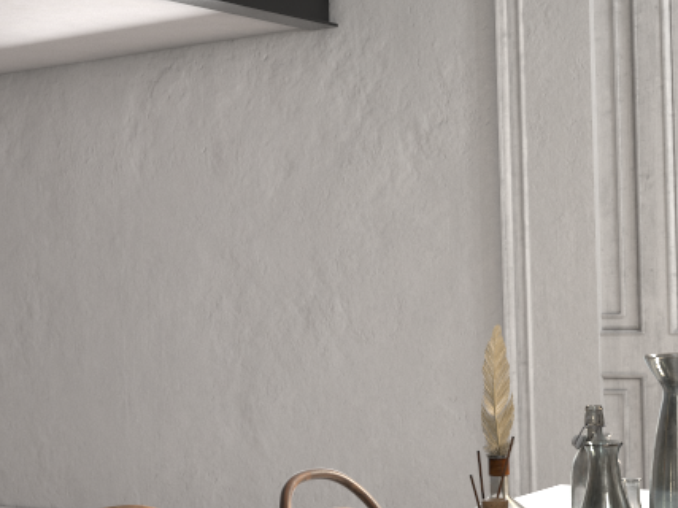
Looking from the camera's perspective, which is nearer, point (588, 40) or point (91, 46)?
point (588, 40)

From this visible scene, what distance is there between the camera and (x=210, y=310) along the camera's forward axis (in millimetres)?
6877

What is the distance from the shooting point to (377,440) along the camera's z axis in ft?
20.6

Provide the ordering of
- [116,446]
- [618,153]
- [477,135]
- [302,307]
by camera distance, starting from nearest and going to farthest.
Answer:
[618,153] < [477,135] < [302,307] < [116,446]

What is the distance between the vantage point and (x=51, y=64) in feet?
24.4

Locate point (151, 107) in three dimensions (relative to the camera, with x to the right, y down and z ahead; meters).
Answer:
(-0.92, -0.72, 7.11)

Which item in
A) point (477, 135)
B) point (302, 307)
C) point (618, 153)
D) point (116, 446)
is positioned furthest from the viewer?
point (116, 446)

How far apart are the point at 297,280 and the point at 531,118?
1.41 metres

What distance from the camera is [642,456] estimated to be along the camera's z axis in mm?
5530

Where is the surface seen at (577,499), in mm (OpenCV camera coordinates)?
(399, 412, 2326)

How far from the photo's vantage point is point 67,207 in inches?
294

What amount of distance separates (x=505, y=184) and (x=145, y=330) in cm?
222

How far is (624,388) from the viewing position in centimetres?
558

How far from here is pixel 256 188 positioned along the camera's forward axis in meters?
6.70

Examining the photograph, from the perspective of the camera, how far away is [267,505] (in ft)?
21.9

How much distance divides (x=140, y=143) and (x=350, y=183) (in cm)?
132

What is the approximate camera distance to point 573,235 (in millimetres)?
5674

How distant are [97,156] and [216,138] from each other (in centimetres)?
81

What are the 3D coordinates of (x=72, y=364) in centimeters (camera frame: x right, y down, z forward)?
(-138, 58, 746)

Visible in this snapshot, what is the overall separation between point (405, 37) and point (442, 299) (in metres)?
1.16

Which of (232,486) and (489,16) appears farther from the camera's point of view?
(232,486)

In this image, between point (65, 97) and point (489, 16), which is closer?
point (489, 16)

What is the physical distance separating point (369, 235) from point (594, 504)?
415 cm
